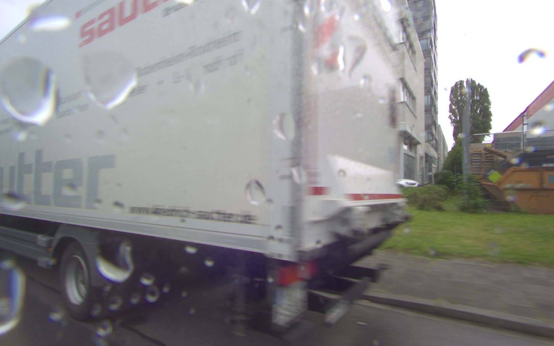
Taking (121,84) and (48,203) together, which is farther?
(48,203)

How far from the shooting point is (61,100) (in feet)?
11.1

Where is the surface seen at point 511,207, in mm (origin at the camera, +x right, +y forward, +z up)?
(8009, 9847, -1141)

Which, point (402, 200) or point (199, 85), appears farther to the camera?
point (402, 200)

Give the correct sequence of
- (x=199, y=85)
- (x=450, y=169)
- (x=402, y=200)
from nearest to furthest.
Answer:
(x=199, y=85) → (x=402, y=200) → (x=450, y=169)

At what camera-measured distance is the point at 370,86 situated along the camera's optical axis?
2650 mm

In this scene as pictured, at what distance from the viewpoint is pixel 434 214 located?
9.27 m

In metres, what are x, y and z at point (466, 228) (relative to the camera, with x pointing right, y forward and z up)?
(4.48, 6.81, -1.27)

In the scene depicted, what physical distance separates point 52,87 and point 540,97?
39.5 meters

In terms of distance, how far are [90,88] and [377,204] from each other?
2.99m

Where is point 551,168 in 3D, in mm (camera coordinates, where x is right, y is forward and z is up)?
(8304, 8708, 133)

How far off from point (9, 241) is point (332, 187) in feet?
17.2

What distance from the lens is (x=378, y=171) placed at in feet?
9.16

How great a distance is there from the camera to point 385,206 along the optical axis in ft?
8.50

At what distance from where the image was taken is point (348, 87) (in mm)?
2170

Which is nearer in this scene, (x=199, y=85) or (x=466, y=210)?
(x=199, y=85)

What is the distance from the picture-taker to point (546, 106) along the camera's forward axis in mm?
27195

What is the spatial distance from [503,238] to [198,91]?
6.60 meters

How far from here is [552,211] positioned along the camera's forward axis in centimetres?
883

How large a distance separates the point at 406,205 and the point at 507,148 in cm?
1778

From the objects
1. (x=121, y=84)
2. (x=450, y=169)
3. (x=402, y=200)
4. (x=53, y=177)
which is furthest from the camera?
(x=450, y=169)

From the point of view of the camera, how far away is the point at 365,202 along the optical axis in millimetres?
2056

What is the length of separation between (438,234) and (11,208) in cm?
779
